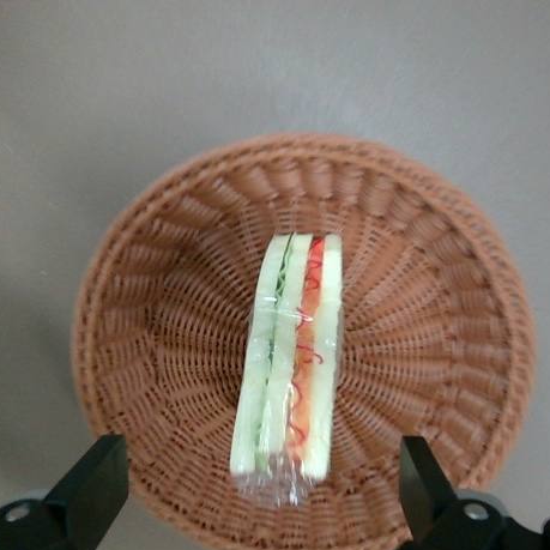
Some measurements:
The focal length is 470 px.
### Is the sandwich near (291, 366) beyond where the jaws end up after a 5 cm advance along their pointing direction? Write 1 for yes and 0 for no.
1

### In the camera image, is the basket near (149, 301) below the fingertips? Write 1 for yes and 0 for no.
0.

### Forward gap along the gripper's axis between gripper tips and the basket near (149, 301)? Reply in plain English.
Looking down the gripper's axis, the fingertips are behind the basket near (149, 301) by 17.1 cm.

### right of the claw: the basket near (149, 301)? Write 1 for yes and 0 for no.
0

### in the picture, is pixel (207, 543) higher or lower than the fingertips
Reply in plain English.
Pixel (207, 543) is lower in the picture.

